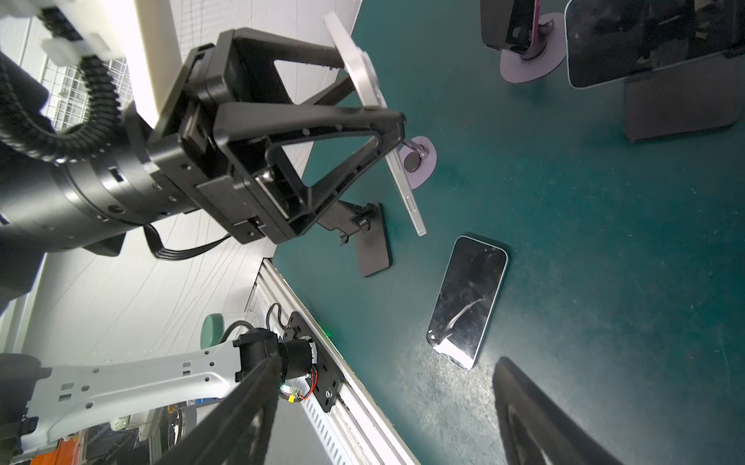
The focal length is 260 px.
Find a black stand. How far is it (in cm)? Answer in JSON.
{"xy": [681, 99], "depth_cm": 23.6}
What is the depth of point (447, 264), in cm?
35.6
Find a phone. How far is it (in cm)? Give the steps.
Location: (474, 273)
Opposite edges: (446, 356), (485, 241)
Apparent size = √((485 − 446)² + (356 − 241)²) = 121 px
Physical size ≈ 14.6 cm
Depth = focal length × physical size / apparent size = 260 × 14.6 / 121 = 31.4 cm
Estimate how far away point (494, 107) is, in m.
0.362
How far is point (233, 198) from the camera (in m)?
0.120
